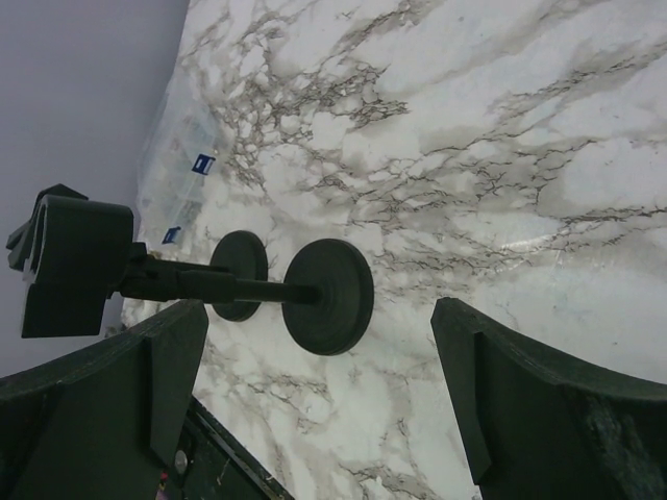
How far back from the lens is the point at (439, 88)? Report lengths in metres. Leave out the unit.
0.336
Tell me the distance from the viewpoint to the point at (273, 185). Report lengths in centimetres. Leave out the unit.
47.8
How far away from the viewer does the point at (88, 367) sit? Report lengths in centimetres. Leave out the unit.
8.3
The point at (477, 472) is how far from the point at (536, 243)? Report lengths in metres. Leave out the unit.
0.200
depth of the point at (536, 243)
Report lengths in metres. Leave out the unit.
0.269
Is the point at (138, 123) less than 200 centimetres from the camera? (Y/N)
Y
